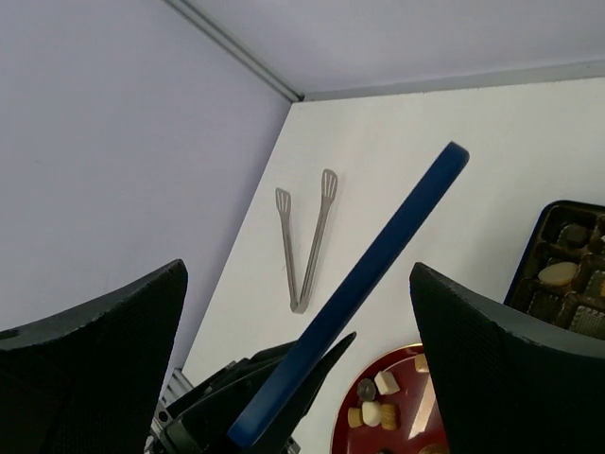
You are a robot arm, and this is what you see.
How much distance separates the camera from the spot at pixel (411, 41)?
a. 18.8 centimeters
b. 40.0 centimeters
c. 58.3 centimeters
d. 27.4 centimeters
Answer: c. 58.3 centimeters
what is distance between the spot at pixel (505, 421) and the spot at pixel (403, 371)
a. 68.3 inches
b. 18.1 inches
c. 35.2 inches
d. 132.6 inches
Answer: b. 18.1 inches
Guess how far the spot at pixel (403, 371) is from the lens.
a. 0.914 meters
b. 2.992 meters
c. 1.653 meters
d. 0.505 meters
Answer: d. 0.505 meters
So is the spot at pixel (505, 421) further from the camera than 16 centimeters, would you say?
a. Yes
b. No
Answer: b. No
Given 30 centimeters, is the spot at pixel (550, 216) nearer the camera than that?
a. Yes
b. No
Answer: b. No
